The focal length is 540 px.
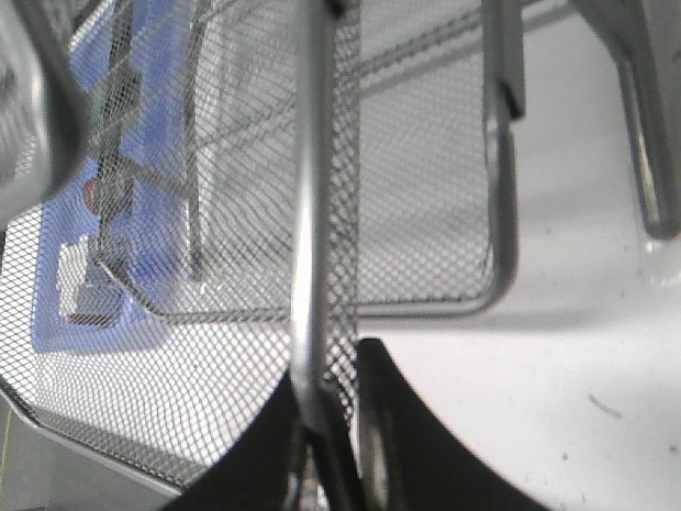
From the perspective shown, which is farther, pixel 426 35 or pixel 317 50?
pixel 426 35

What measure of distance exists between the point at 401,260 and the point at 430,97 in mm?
68

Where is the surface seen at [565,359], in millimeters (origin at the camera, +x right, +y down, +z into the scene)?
(72, 33, 177)

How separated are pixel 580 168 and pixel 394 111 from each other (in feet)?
0.271

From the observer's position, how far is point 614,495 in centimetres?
16.3

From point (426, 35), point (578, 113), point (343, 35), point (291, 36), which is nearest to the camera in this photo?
point (343, 35)

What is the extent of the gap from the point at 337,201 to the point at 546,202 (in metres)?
0.122

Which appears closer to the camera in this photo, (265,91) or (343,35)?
(343,35)

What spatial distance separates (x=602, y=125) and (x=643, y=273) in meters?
0.049

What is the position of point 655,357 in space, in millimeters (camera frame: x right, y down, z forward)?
(90, 29, 159)

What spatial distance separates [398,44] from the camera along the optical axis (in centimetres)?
23.2

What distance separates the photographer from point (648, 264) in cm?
16.2

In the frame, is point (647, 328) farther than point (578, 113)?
No

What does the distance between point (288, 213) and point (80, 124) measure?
0.200 metres

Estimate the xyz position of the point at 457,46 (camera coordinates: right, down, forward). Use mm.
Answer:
(46, -82, 212)

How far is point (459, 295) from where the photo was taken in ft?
0.510

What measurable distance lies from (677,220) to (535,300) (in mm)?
49

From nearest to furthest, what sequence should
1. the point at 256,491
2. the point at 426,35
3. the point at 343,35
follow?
the point at 256,491 < the point at 343,35 < the point at 426,35

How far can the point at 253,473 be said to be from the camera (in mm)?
70

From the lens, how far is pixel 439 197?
0.215m

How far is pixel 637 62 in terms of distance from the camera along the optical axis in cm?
15.9

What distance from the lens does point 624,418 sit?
0.163 metres

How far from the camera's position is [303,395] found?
0.082 meters
